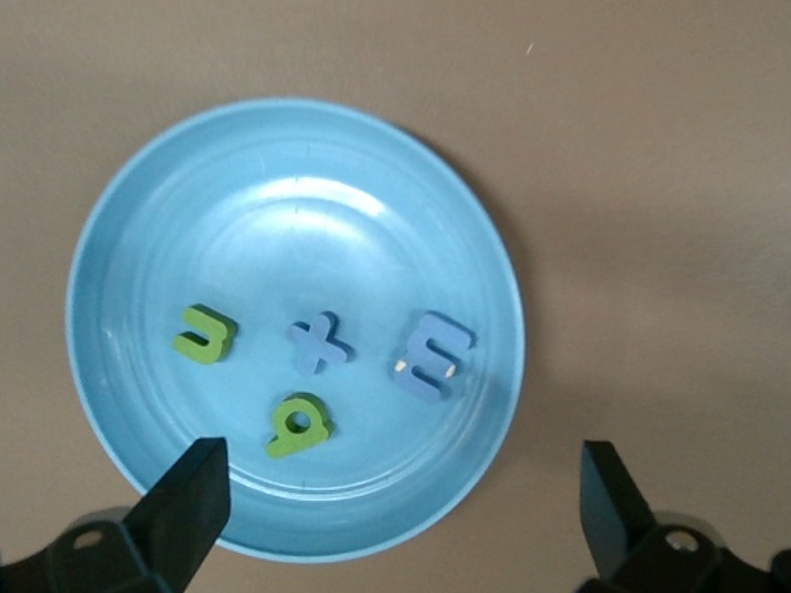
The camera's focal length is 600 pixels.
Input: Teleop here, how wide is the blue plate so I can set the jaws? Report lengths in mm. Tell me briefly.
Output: The blue plate: about 198 mm.
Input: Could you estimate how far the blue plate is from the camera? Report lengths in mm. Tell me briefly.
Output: 267 mm or so.
